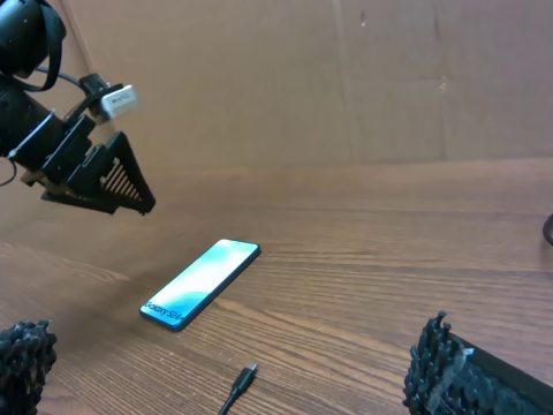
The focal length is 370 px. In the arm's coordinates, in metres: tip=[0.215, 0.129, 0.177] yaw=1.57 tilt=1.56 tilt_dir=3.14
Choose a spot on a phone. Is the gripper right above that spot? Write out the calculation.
Phone: pixel (184, 297)
Spot straight below the gripper: below the picture
Gap right in the picture: about -0.116 m
Gap up in the picture: about 0.277 m
Picture right, in the arm's axes = (cos(yaw), sin(yaw)) = (cos(1.57), sin(1.57)) = (0.001, 1.000)
Picture up, in the arm's axes = (-sin(yaw), cos(yaw)) = (-1.000, 0.001)
Move = gap right * picture right + gap up * picture up = -0.116 * (0.001, 1.000) + 0.277 * (-1.000, 0.001) = (-0.277, -0.116) m
New position = tip + move = (0.215, 0.129) + (-0.277, -0.116) = (-0.062, 0.013) m
Length of the move = sqrt((-0.277)^2 + (-0.116)^2) = 0.300 m
Lined up (within 0.02 m)? 0.300 >= 0.02, so no
